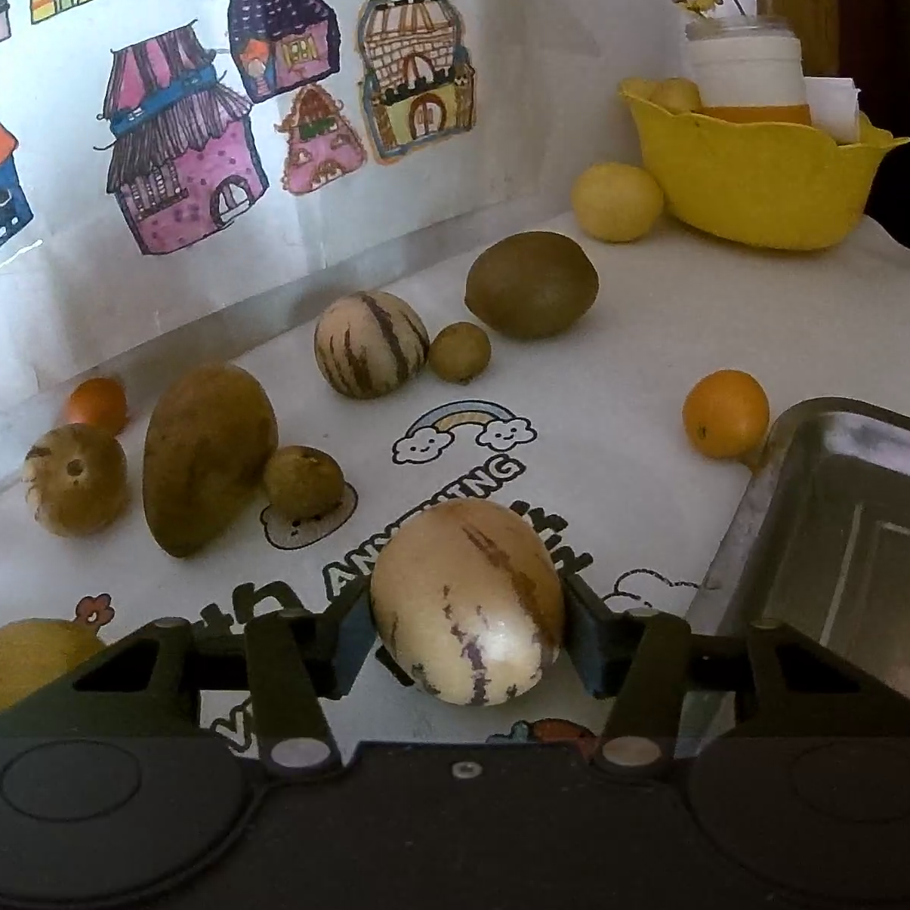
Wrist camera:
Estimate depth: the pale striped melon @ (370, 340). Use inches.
9.5

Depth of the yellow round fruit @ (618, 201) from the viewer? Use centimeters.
34.1

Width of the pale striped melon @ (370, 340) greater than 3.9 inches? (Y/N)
N

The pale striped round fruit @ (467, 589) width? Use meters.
0.041

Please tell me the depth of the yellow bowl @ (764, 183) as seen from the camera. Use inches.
11.3

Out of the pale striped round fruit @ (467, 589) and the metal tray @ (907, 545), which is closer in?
pale striped round fruit

